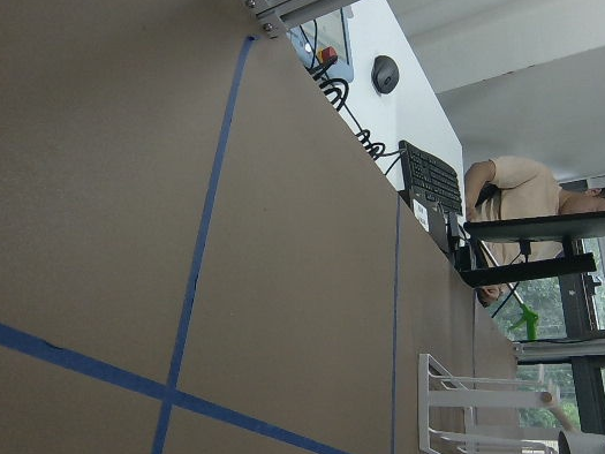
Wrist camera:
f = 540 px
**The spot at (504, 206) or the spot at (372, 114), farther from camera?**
spot at (504, 206)

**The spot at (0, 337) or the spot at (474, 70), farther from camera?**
spot at (474, 70)

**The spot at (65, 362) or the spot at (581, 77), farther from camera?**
spot at (581, 77)

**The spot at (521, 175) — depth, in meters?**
2.35

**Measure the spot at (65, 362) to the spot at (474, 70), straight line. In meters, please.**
2.33

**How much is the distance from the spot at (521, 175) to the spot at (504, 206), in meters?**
0.15

